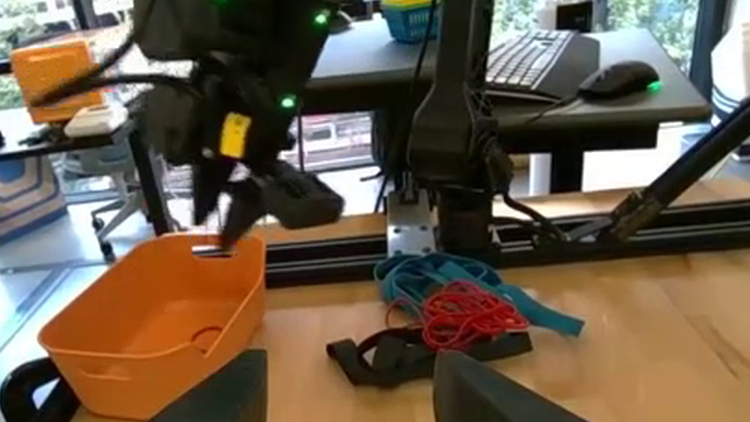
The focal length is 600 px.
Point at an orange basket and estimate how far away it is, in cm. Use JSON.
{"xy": [150, 330], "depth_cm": 60.4}
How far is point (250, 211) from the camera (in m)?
0.442
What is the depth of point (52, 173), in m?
3.358
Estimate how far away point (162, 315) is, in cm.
62.2
